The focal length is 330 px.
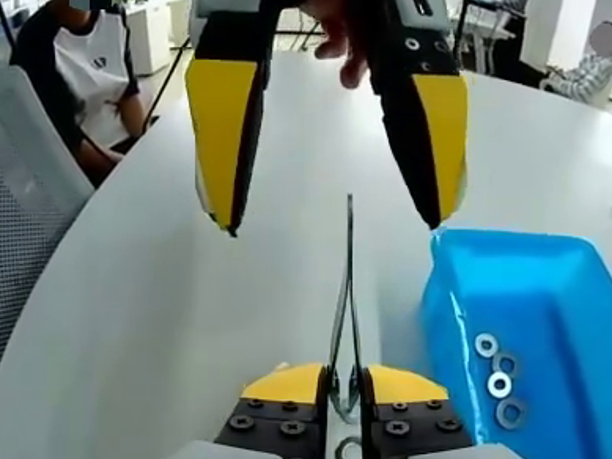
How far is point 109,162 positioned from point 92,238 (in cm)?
50.7

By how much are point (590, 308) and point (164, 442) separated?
258 mm

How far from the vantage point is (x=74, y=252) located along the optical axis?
21.9cm

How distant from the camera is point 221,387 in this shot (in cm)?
15.7

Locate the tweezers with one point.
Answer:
(346, 282)

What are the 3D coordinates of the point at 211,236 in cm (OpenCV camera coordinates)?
(-6.9, 0.5, 23.6)

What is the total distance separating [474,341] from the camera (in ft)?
0.558

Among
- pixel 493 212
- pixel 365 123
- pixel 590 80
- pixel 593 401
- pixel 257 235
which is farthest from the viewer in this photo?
pixel 590 80

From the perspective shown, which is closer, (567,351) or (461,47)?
(567,351)

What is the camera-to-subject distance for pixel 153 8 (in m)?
2.405

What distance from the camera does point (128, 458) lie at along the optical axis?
0.121 meters

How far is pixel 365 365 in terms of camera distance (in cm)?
16.7

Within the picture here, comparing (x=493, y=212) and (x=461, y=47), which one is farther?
(x=461, y=47)

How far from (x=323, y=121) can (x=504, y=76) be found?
2.153 m

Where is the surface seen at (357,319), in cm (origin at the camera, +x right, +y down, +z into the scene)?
(2.9, 5.3, 18.6)

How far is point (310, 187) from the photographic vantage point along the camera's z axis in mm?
280

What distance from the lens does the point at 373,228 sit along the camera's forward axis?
24.4 cm

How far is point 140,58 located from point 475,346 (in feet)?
11.316
